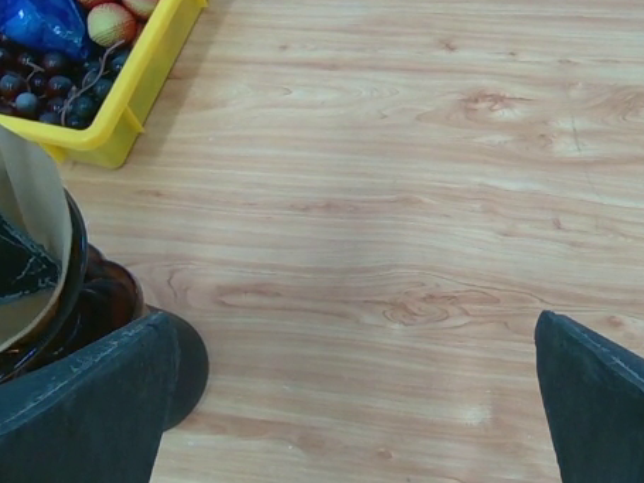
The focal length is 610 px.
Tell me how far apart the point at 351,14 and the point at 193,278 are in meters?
0.290

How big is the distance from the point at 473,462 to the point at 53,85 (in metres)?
0.448

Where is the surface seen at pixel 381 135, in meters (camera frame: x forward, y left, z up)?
(0.507, -0.050, 0.088)

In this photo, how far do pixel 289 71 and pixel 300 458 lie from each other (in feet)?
1.093

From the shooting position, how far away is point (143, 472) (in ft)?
0.424

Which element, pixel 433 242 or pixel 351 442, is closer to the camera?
pixel 351 442

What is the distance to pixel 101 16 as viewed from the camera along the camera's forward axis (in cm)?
51.7

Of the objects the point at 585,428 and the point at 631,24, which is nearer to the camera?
the point at 585,428

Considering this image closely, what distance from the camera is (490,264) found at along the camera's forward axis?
44.2cm

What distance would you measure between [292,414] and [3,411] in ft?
1.118

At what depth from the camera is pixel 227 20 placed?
0.592m

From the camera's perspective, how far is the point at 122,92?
48.6 centimetres

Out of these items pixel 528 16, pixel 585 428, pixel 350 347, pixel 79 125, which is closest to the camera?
pixel 585 428

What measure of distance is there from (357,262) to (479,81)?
0.196 m

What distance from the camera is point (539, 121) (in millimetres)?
490

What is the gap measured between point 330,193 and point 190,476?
0.763 ft

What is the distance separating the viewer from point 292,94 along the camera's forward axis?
54.0 centimetres

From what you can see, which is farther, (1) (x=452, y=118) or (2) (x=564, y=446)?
(1) (x=452, y=118)

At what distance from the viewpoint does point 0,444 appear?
80mm

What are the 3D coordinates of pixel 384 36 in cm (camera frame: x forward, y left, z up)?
(55.5, -5.8, 18.7)

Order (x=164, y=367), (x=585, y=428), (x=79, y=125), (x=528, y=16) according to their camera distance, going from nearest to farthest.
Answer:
(x=585, y=428)
(x=164, y=367)
(x=79, y=125)
(x=528, y=16)

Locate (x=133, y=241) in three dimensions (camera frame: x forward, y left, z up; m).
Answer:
(0.497, 0.150, 0.000)

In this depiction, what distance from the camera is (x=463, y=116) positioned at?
1.649 ft
